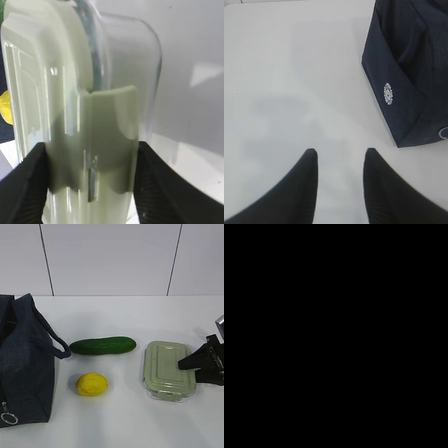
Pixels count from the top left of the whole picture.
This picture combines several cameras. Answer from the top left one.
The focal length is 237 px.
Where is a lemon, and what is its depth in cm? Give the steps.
Position in the image: (5, 107)
Opposite edges: (3, 94), (7, 122)
Size in pixels = √((7 − 3)² + (122 − 94)²) = 28 px
True size ≈ 3.6 cm
Distance = focal length × true size ÷ size in pixels = 237 × 3.6 ÷ 28 = 30.5 cm
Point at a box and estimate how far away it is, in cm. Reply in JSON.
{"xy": [82, 97], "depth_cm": 8.7}
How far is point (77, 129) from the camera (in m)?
0.093
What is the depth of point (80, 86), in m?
0.089
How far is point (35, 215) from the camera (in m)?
0.090
